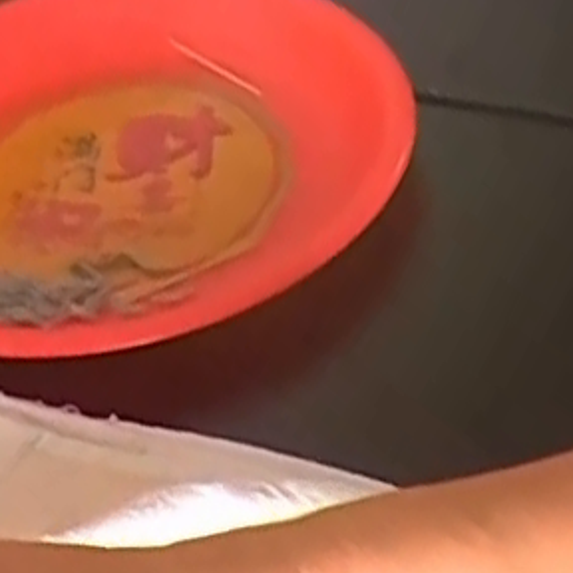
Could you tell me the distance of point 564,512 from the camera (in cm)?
24.7

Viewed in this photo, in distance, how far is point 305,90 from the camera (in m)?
0.507

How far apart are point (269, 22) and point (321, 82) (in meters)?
0.042

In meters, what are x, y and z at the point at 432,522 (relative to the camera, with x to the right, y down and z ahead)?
(0.029, 0.047, 0.231)

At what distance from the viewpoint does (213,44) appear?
21.09 inches

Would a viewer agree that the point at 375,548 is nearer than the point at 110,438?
Yes

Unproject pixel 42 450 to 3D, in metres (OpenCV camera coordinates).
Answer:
(-0.078, 0.053, 0.385)

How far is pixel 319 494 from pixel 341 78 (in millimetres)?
209

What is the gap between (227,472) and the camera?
1.179ft

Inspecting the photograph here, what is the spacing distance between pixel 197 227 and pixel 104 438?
0.347 ft

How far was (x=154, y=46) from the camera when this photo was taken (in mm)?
544

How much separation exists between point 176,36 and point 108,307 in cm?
16.1

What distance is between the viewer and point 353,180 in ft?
1.463

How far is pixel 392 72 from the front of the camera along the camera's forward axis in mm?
485

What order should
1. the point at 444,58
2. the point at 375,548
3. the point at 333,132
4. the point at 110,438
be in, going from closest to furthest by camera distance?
the point at 375,548
the point at 110,438
the point at 333,132
the point at 444,58

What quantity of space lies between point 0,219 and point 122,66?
10.7cm

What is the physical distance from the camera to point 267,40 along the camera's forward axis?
0.524 metres

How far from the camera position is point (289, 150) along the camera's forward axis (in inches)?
19.34

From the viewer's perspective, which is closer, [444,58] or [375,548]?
[375,548]

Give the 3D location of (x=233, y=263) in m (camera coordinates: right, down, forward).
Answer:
(-0.019, -0.008, 0.437)

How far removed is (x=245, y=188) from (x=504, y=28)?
1.308ft

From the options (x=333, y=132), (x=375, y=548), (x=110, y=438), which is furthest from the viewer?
(x=333, y=132)
